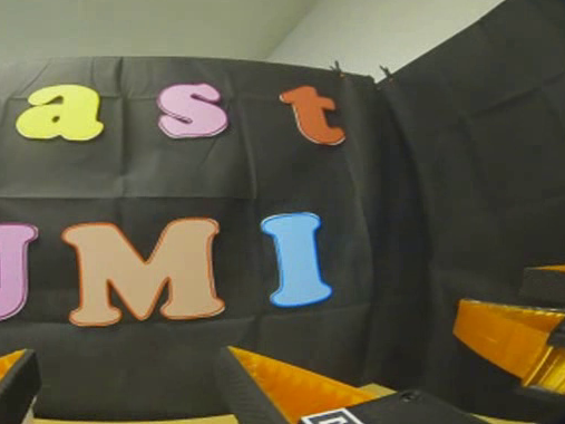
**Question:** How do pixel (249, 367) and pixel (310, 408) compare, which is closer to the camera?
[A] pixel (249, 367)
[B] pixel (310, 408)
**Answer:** B

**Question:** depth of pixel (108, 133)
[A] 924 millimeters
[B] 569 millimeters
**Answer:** B

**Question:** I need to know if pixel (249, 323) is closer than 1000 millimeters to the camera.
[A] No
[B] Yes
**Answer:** B

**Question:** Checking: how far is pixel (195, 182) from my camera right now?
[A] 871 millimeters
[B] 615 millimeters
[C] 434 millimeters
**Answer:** B

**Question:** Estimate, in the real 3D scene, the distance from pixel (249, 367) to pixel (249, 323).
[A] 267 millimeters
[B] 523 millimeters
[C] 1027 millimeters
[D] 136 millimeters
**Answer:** B

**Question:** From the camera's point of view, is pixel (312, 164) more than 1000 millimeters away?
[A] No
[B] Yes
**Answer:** A

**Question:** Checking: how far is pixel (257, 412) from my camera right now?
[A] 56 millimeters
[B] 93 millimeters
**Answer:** B

